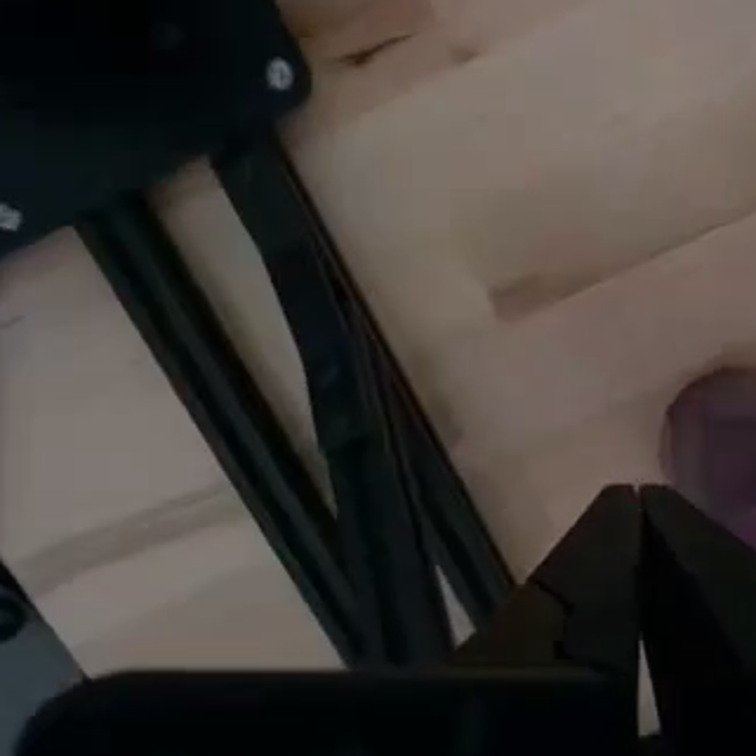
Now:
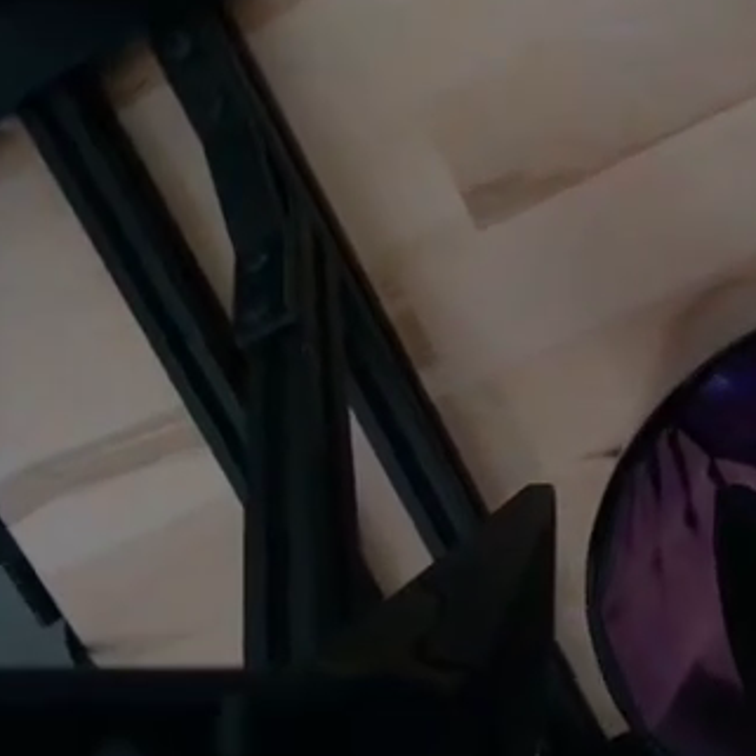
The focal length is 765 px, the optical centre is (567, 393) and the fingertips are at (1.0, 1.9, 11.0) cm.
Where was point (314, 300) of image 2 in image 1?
[380, 404]
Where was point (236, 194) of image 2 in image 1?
[304, 312]
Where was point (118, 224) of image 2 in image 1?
[168, 321]
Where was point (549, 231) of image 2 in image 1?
[564, 327]
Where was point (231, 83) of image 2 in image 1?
[288, 202]
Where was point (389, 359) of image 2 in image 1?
[429, 443]
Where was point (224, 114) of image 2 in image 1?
[286, 234]
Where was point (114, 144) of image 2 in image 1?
[158, 244]
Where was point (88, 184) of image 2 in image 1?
[138, 284]
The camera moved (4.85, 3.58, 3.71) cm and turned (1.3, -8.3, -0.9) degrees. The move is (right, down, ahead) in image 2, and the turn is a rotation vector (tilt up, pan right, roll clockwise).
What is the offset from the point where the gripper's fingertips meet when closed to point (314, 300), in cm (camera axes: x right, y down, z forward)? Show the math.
Same point in image 1: (380, 404)
Lens distortion: small
Corrected for the turn = (380, 404) rotated by (-1.3, 8.3, 0.9) degrees = (494, 419)
Shift in x = 494 - 314 = 180 px
Pixels from centre = 494 - 567 = -73 px
Depth = (focal length · move right - pixels from centre · move ahead) / shift = (765 · 4.85 - (-73) · 3.71) / 180 = (3710.25 - (-270.83)) / 180 = 3981.08 / 180 = 22.1 cm
Right of the camera = (x - centre x) · depth / focal length = (314 - 567) · 22.1 / 765 = -7.3 cm
Down from the camera = (y - centre y) · depth / focal length = (300 - 393) · 22.1 / 765 = -2.7 cm
From the fingertips = (right, down, depth) - fingertips = (-7.3, -2.7, 22.1) - (1.0, 1.9, 11.0) = (-8.3, -4.6, 11.1) cm
Would closing now pinch that exact spot? no
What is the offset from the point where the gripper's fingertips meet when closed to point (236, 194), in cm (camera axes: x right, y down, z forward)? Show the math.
Same point in image 1: (304, 312)
Lens distortion: small
Corrected for the turn = (304, 312) rotated by (-1.3, 8.3, 0.9) degrees = (424, 329)
Shift in x = 424 - 236 = 188 px
Pixels from centre = 424 - 567 = -143 px
Depth = (focal length · move right - pixels from centre · move ahead) / shift = (765 · 4.85 - (-143) · 3.71) / 188 = (3710.25 - (-530.53)) / 188 = 4240.78 / 188 = 22.6 cm
Right of the camera = (x - centre x) · depth / focal length = (236 - 567) · 22.6 / 765 = -9.8 cm
Down from the camera = (y - centre y) · depth / focal length = (194 - 393) · 22.6 / 765 = -5.9 cm
From the fingertips = (right, down, depth) - fingertips = (-9.8, -5.9, 22.6) - (1.0, 1.9, 11.0) = (-10.8, -7.8, 11.6) cm
Would closing now pinch that exact spot? no
